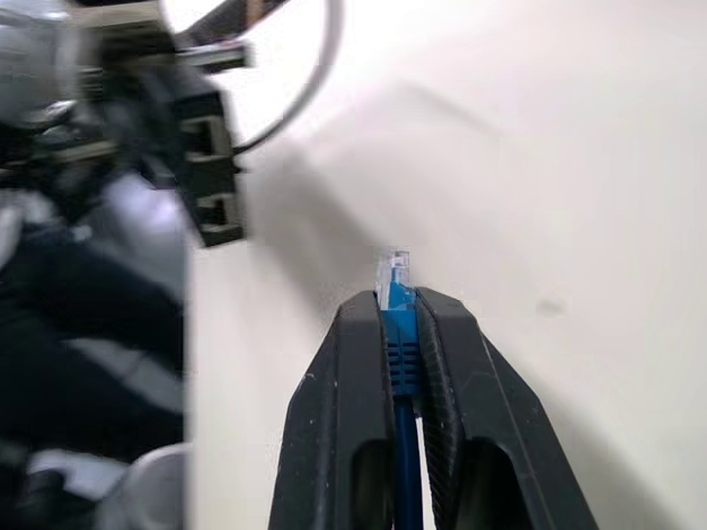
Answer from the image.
Give an estimate of the distance between the spot at pixel x=626, y=461 and the spot at pixel x=454, y=130. Give it in centimetres. Digits only.

19.0

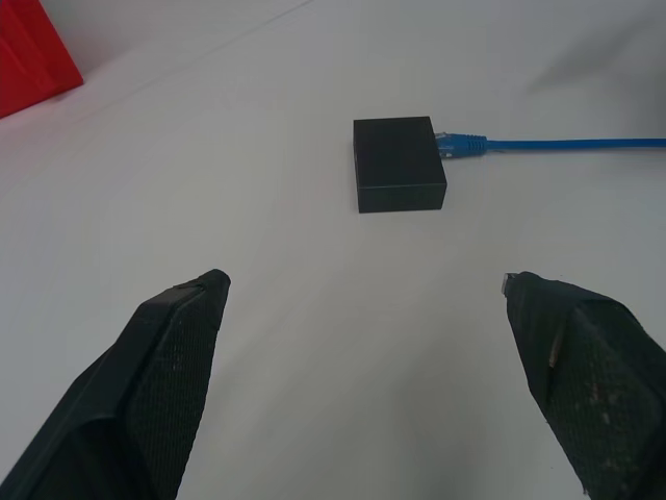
Give an estimate of the distance between the spot at pixel x=487, y=167 and the spot at pixel x=607, y=327. Give it in centimetres. Digits only.

17.5

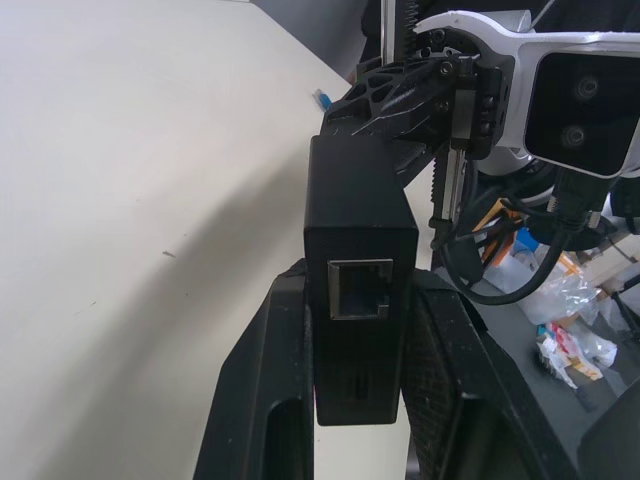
Give an estimate of the distance between the spot at pixel x=391, y=293 and the spot at pixel x=104, y=433. Give it in centimetres. Digits only.

12.5

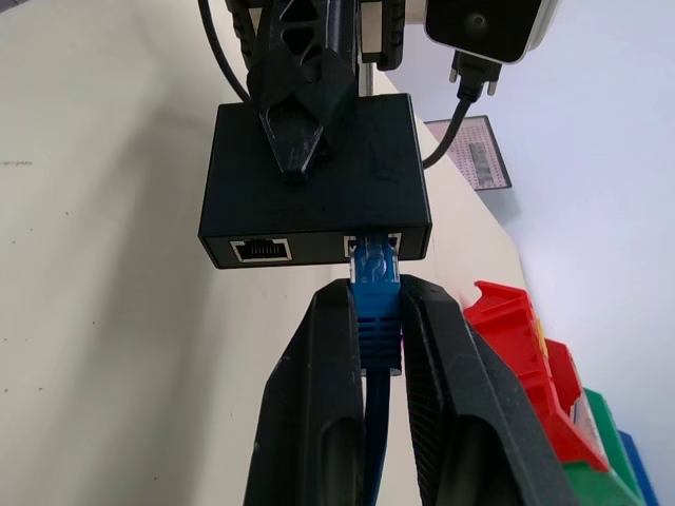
Give an estimate of the distance between the spot at pixel x=81, y=34 and the spot at pixel x=278, y=169. Give it in centimetres. Digits only.

18.5

